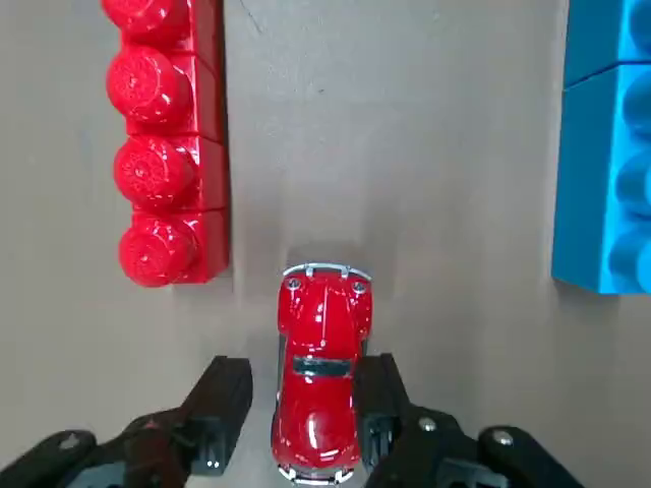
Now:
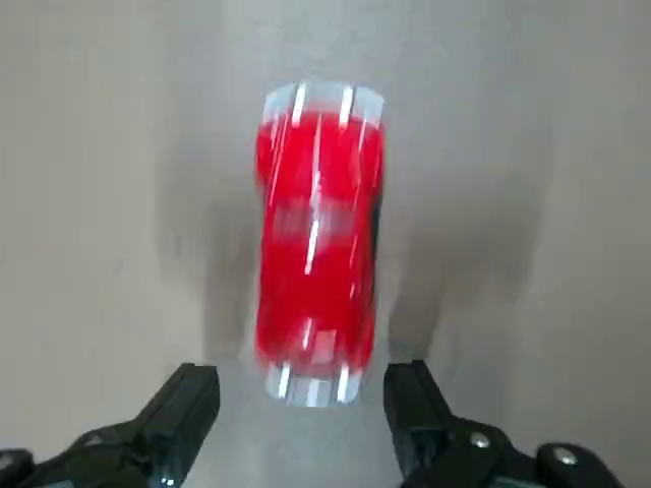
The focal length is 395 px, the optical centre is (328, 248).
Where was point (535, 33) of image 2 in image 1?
[452, 370]
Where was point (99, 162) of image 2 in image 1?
hidden
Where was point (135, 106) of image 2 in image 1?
hidden
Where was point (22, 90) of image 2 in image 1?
[88, 415]
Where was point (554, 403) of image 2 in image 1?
out of view
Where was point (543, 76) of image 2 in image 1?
[460, 396]
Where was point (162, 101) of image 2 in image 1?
hidden
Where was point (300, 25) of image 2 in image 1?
hidden
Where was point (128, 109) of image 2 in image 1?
hidden
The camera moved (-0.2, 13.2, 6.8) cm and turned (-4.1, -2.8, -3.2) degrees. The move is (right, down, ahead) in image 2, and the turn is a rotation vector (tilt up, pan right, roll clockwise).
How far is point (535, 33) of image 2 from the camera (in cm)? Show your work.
Same point in image 1: (452, 370)
Lens distortion: small
Without the rotation = (452, 370) rotated by (4.1, 2.8, 3.2) degrees = (465, 349)
Disparity in y = 349 − 33 = 316 px
Pixels from centre = 349 − 248 = 101 px
Depth = (focal length × move down − pixels from centre × move ahead) / disparity = (395 × 13.2 − 101 × 6.8) / 316 = (5214 − 686.8) / 316 = 4527.2 / 316 = 14.3 cm
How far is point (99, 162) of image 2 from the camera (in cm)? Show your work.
Same point in image 1: hidden, so can't triangulate
Estimated depth ≈ 16.1 cm
